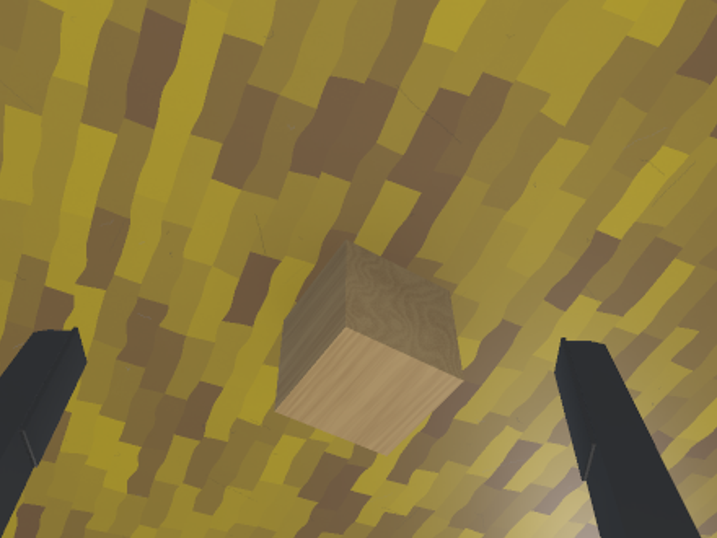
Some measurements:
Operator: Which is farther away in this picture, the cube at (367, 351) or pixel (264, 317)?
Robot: pixel (264, 317)
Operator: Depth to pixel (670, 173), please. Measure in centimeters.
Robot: 20 cm
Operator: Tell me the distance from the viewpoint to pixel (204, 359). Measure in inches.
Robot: 9 in
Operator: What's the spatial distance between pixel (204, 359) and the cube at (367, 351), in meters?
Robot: 0.07 m
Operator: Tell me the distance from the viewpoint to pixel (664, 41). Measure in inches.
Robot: 7 in
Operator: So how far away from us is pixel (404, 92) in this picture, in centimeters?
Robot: 18 cm
